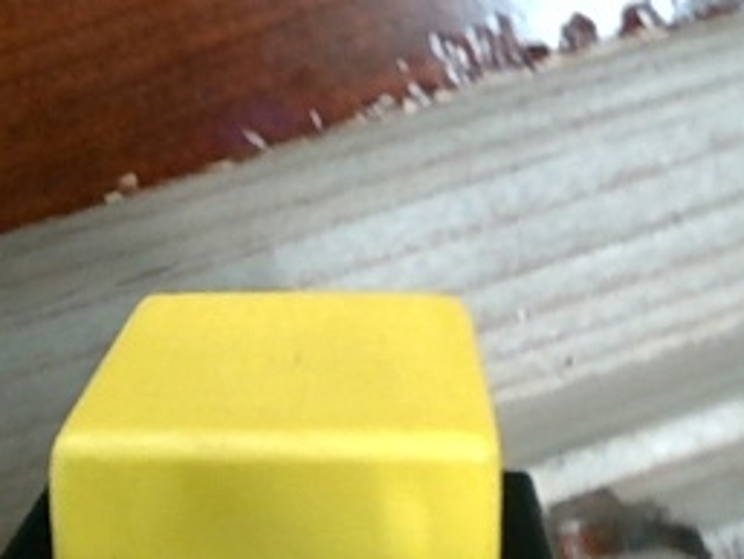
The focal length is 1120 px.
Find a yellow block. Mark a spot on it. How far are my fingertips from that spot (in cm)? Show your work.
Where the fingertips would meet: pixel (301, 531), depth ≈ 16.4 cm
Yellow block: pixel (282, 464), depth ≈ 12.2 cm
Forward = object depth − fingertip depth = 12.2 − 16.4 = -4.2 cm
Right of the fingertips ≈ 0.1 cm
Down from the fingertips ≈ -2.2 cm
Straight-line distance = √(forward² + right² + down²) = √((-4.2)² + 0.1² + (-2.2)²) = 4.7 cm
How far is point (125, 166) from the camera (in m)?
0.179
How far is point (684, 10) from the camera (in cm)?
18.4
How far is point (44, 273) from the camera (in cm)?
26.5
